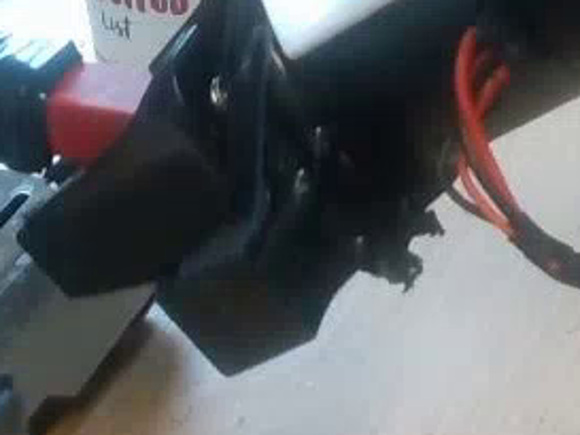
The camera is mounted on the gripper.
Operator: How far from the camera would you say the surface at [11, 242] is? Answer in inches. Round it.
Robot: around 16 in
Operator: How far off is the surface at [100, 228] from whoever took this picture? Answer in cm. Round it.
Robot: around 28 cm
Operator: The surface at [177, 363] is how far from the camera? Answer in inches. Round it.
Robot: around 17 in
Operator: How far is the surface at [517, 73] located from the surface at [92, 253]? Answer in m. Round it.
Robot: around 0.10 m
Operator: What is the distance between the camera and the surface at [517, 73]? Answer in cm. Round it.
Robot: around 23 cm
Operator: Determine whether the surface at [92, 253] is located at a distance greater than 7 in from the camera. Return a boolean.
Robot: true
